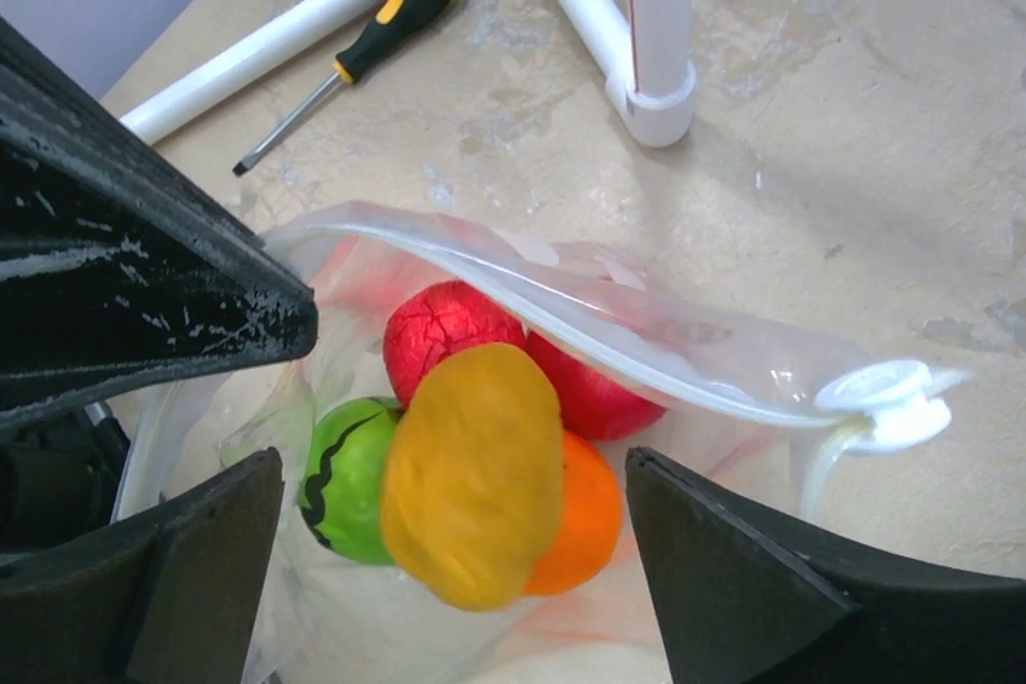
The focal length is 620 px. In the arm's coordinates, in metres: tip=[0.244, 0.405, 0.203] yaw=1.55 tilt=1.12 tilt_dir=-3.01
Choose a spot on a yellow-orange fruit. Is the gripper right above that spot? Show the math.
Yellow-orange fruit: pixel (475, 472)
Going straight down, the gripper lands at: (504, 478)
Error right in the image ≈ -0.009 m
Error up in the image ≈ 0.002 m
Image right, in the arm's axes = (cos(yaw), sin(yaw)) = (cos(1.55), sin(1.55)) = (0.021, 1.000)
Image up, in the arm's axes = (-sin(yaw), cos(yaw)) = (-1.000, 0.021)
Move = error right * image right + error up * image up = -0.009 * (0.021, 1.000) + 0.002 * (-1.000, 0.021) = (-0.002, -0.009) m
Goal = tip + move = (0.244, 0.405) + (-0.002, -0.009) = (0.242, 0.396) m
Distance to move = sqrt((-0.002)^2 + (-0.009)^2) = 0.009 m
Lined up (within 0.02 m)? 0.009 < 0.02, so yes
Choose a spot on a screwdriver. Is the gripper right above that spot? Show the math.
Screwdriver: pixel (344, 63)
Going straight down, the gripper lands at: (504, 478)
Error right in the image ≈ -0.126 m
Error up in the image ≈ 0.277 m
Image right, in the arm's axes = (cos(yaw), sin(yaw)) = (cos(1.55), sin(1.55)) = (0.021, 1.000)
Image up, in the arm's axes = (-sin(yaw), cos(yaw)) = (-1.000, 0.021)
Move = error right * image right + error up * image up = -0.126 * (0.021, 1.000) + 0.277 * (-1.000, 0.021) = (-0.280, -0.120) m
Goal = tip + move = (0.244, 0.405) + (-0.280, -0.120) = (-0.036, 0.285) m
Distance to move = sqrt((-0.280)^2 + (-0.120)^2) = 0.305 m
Lined up (within 0.02 m)? 0.305 >= 0.02, so no
